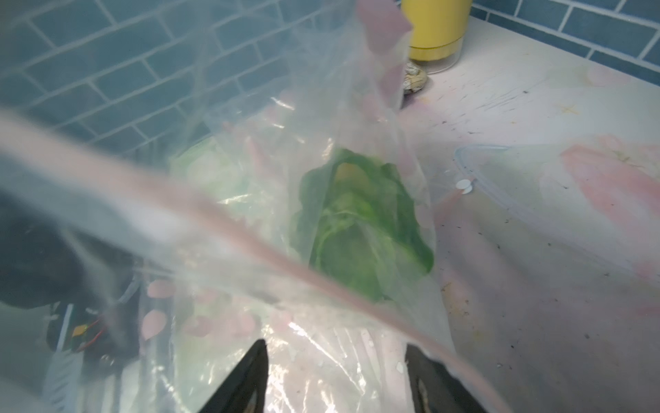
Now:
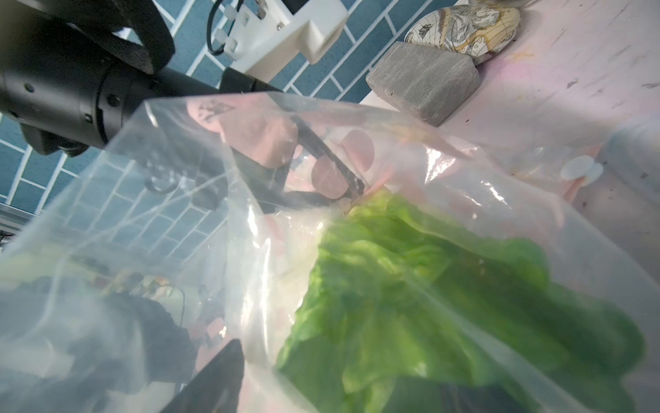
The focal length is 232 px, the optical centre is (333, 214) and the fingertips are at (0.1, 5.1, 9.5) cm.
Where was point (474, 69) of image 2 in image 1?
[403, 96]
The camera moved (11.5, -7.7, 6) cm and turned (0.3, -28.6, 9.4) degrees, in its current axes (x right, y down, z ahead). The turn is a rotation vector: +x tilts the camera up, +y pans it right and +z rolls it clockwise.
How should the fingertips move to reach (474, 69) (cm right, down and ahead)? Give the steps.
Match in image 1: (403, 96)
Lens distortion: small
Without the rotation = (403, 96) rotated by (-0.3, 28.6, -9.4) degrees = (535, 35)
Shift in x = 535 - 474 = 61 px
Pixels from centre = 535 - 333 = 202 px
Depth = (focal length · move right - pixels from centre · move ahead) / shift = (232 · 11.5 - 202 · 6) / 61 = (2668 - 1212) / 61 = 1456 / 61 = 23.9 cm
Right of the camera ≈ 14.5 cm
Down from the camera ≈ -13.9 cm
From the fingertips = (right, down, depth) - fingertips = (14.5, -13.9, 23.9) - (0.1, 5.1, 9.5) = (14.4, -19.0, 14.4) cm
Would the fingertips close on that exact spot? no
